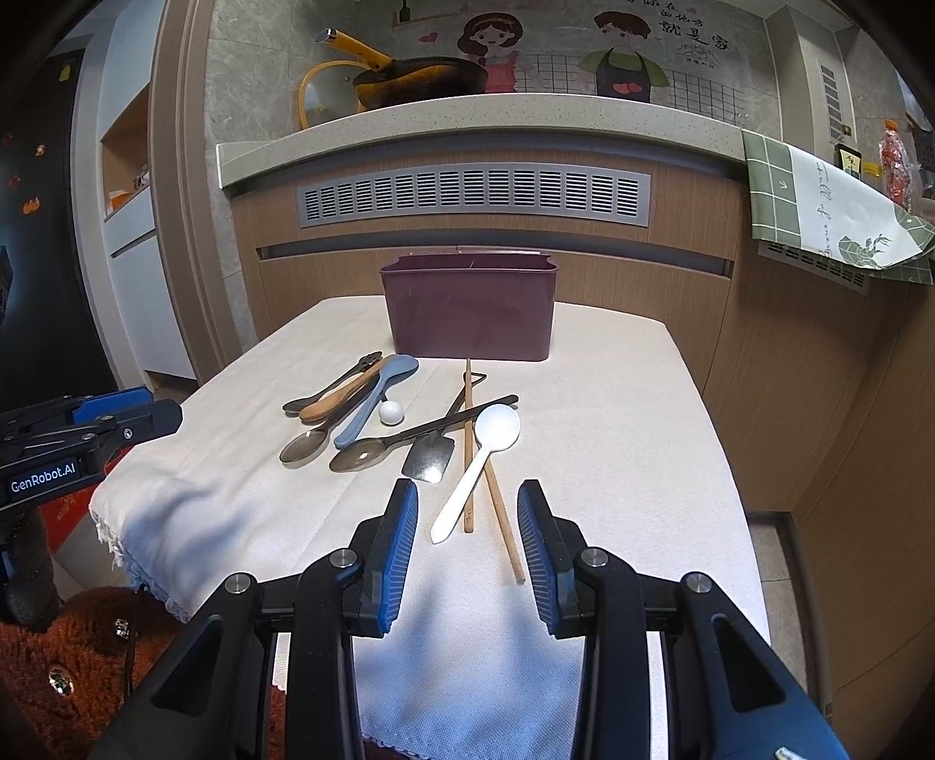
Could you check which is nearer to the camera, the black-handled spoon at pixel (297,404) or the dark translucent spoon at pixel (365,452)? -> It's the dark translucent spoon.
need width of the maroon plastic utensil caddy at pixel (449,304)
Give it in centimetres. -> About 17.7 cm, judging by the image.
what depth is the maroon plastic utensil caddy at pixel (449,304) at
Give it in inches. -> Its depth is about 14.4 in.
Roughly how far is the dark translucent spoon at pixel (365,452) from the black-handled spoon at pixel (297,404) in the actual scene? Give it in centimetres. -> roughly 11.5 cm
